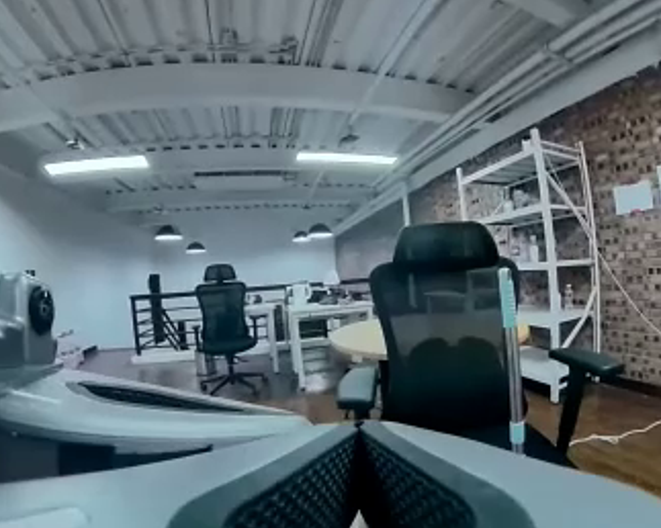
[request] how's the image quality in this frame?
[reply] The image is a bit soft and grainy with wide-angle distortion and a cool tint.
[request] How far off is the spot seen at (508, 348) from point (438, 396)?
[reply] approx. 0.53 metres
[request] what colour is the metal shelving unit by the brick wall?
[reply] white
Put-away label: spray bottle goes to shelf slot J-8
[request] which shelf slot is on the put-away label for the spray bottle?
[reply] J-8
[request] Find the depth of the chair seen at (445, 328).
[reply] approx. 0.95 metres
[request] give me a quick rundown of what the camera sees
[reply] An indoor workspace with black mesh office chairs, a round table, desks, a shelving rack along a brick wall, and parts of the robot in the foreground.
